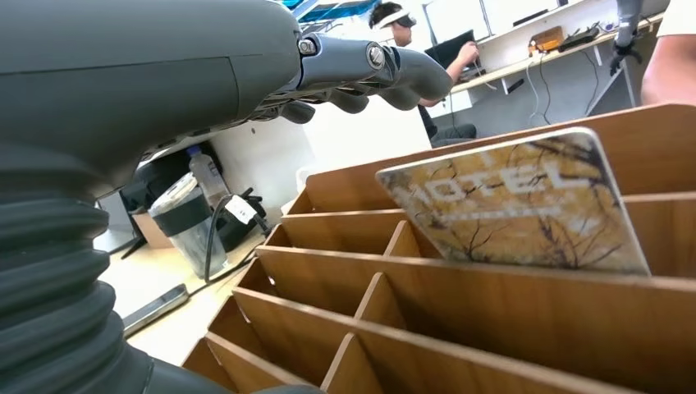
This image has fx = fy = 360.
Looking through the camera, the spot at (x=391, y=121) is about 48cm away.
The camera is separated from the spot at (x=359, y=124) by 44cm.
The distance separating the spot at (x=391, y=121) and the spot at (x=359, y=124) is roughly 6cm.
